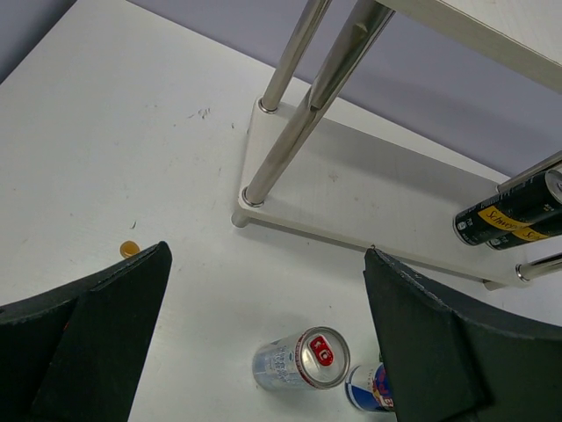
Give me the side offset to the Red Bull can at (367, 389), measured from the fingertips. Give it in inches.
right by 4.2 inches
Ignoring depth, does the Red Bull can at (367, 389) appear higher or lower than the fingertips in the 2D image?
lower
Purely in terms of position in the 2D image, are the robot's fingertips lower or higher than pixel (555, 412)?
higher
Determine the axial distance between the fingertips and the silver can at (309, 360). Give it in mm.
10 millimetres
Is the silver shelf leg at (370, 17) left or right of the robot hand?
right
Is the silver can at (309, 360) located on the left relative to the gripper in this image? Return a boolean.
false
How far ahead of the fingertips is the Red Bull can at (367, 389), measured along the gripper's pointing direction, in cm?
1.4 centimetres
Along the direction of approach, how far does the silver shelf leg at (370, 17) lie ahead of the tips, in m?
0.150 metres
